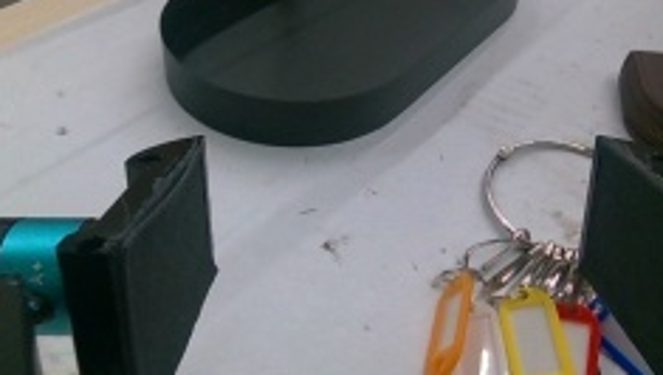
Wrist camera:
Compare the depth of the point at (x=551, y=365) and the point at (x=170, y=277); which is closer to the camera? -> the point at (x=170, y=277)
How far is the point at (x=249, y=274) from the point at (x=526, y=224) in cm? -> 13.2 cm
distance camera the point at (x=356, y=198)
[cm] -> 29.7 cm
